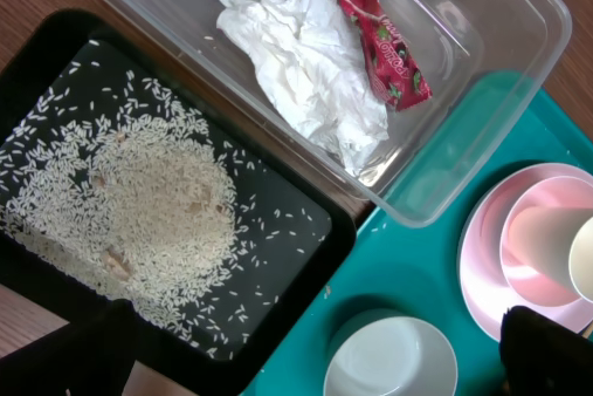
<question>Is the red snack wrapper at (399, 86) less than 40 cm from the gripper's fingertips?</question>
<answer>Yes</answer>
<question>Along the gripper's own up/down axis, how far is the white napkin at (288, 26) from the gripper's pointing line? In centimetres, please.</question>
<answer>up: 5.4</answer>
<question>from the fingertips, is the teal tray at (397, 273) under 40 cm away</question>
<answer>Yes</answer>
<question>How far must the jaws travel forward to reach the level of the white napkin at (288, 26)? In centimetres, please.</question>
<answer>23.8</answer>
